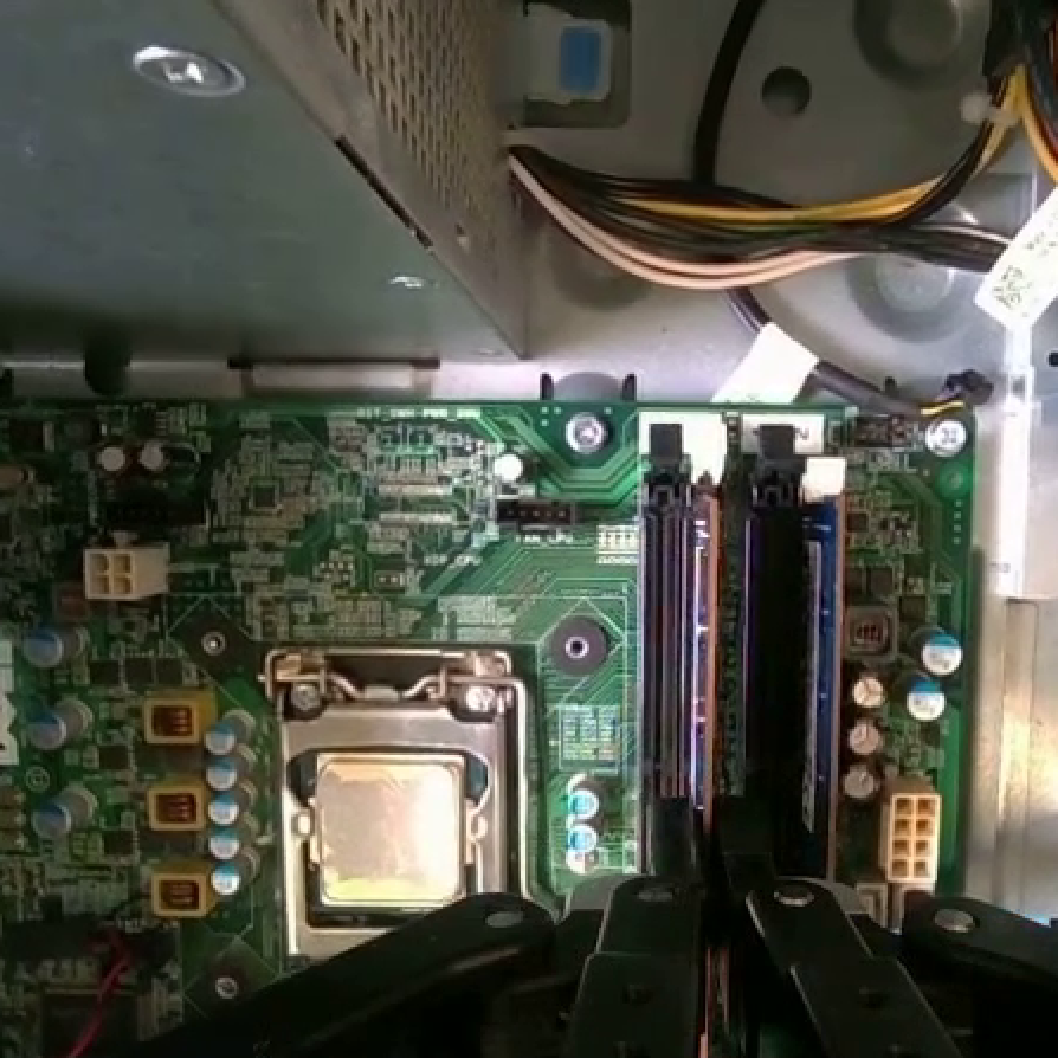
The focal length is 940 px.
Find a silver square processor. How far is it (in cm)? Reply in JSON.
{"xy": [391, 810], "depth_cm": 19.1}
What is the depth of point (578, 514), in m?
0.190
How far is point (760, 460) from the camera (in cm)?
17.5
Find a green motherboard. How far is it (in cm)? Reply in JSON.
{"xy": [249, 685], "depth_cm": 19.3}
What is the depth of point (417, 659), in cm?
19.2
